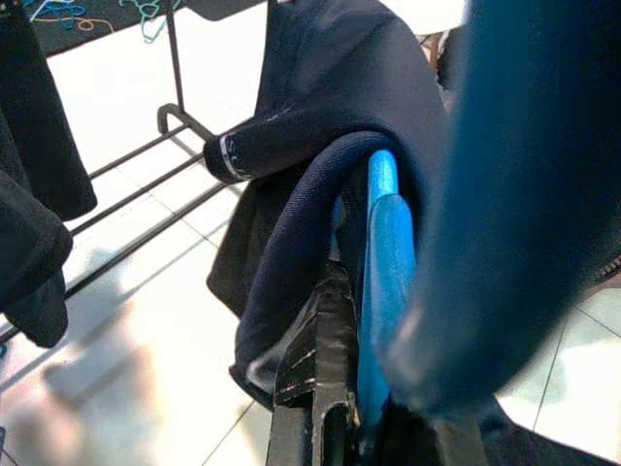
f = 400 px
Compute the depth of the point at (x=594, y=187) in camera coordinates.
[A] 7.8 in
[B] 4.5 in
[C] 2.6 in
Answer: C
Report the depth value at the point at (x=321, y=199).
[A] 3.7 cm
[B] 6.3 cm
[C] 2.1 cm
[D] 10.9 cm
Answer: D
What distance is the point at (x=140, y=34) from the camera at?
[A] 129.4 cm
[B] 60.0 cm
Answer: A
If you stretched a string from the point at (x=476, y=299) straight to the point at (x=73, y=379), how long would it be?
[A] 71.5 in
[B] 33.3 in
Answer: B
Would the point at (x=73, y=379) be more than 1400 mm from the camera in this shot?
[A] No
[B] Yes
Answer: A
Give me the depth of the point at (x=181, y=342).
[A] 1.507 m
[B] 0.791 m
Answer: B
